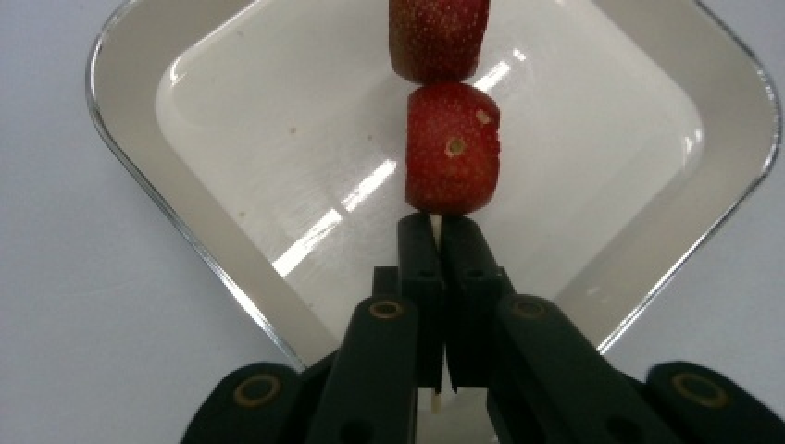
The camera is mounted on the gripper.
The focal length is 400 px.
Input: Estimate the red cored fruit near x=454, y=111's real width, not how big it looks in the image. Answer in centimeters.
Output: Probably around 1.9 cm.
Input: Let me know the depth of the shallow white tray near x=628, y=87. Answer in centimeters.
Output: Depth: 12.9 cm.
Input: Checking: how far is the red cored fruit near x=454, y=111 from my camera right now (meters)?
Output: Approximately 0.084 m.
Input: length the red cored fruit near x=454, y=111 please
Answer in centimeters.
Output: Looks like 2.8 cm.
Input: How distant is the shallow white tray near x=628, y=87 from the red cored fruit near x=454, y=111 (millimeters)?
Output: It's about 81 mm.
